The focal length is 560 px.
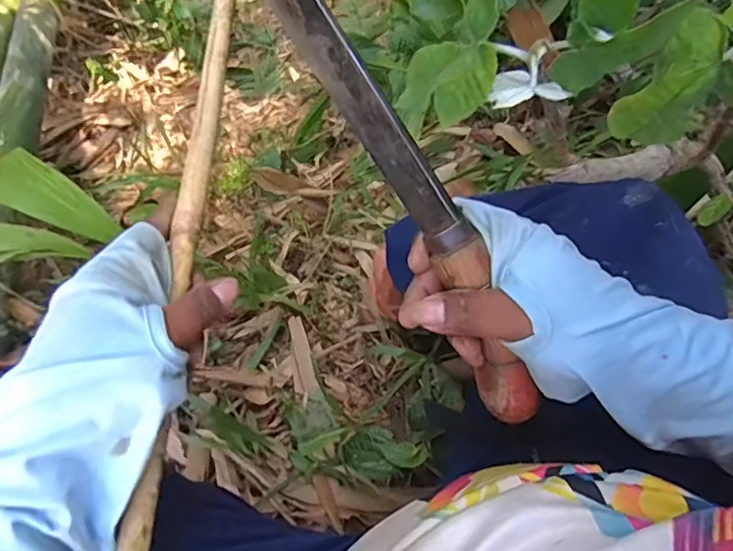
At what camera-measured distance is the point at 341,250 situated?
0.915 metres

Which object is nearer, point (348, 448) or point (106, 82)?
point (348, 448)

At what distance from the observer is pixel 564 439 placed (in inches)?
15.53

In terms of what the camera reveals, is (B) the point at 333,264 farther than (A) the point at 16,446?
Yes

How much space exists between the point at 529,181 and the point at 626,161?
60.9 centimetres

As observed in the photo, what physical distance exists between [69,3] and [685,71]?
9.120ft

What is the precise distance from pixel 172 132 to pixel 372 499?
1429mm

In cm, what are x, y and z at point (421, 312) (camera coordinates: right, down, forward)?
(3.1, 1.9, 31.1)

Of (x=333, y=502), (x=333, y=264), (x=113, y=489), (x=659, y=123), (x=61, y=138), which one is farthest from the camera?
(x=61, y=138)

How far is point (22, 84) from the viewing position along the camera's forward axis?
111.1 centimetres

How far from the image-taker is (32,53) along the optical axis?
3.884 ft

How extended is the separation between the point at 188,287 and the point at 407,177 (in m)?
0.143

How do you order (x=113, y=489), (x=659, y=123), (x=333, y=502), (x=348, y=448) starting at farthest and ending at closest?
(x=333, y=502)
(x=348, y=448)
(x=113, y=489)
(x=659, y=123)

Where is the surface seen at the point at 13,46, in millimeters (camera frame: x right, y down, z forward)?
(-777, -508, 1192)

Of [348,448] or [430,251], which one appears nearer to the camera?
[430,251]

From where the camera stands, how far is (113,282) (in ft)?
0.927

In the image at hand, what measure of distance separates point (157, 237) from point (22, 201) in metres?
0.530

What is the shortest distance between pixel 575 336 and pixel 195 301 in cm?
19.8

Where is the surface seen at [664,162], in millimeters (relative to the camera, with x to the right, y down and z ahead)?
(174, -67, 321)

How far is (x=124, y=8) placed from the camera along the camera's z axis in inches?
93.58

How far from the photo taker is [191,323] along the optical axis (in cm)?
29.9

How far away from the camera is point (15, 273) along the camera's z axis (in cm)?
88.5

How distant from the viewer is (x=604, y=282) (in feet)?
0.985
